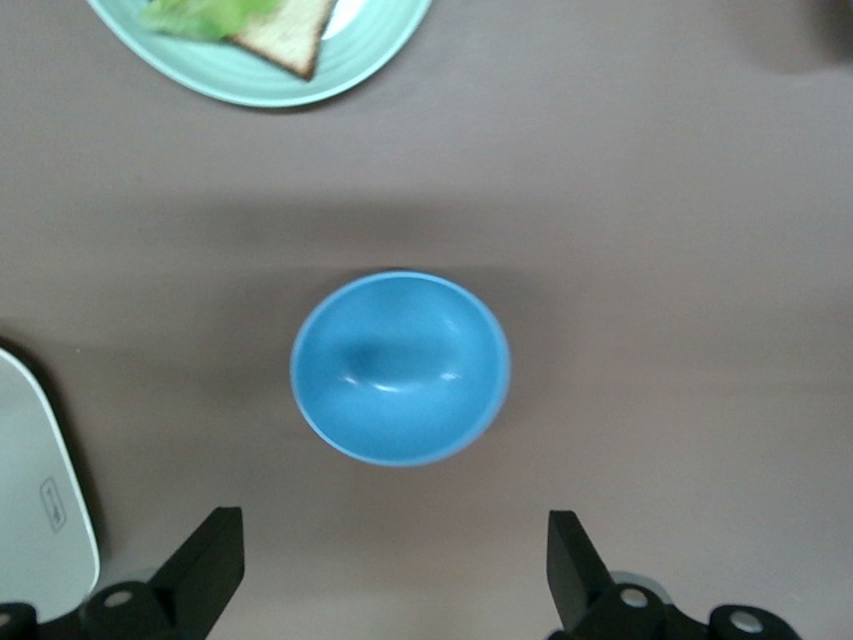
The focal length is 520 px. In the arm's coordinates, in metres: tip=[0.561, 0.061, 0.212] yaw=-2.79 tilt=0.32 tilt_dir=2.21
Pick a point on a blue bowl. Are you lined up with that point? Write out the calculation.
Blue bowl: pixel (401, 356)
Going straight down, the gripper lands at: (386, 305)
Offset right in the image ≈ 0.009 m
Offset up in the image ≈ -0.040 m
Image right, in the arm's axes = (cos(yaw), sin(yaw)) = (cos(-2.79), sin(-2.79)) = (-0.939, -0.344)
Image up, in the arm's axes = (-sin(yaw), cos(yaw)) = (0.344, -0.939)
Move = offset right * image right + offset up * image up = 0.009 * (-0.939, -0.344) + (-0.040) * (0.344, -0.939) = (-0.022, 0.034) m
Target = tip + move = (0.561, 0.061) + (-0.022, 0.034) = (0.539, 0.095) m
Length of the move = sqrt((-0.022)^2 + 0.034^2) = 0.040 m
Lined up (within 0.02 m)? 0.040 >= 0.02, so no
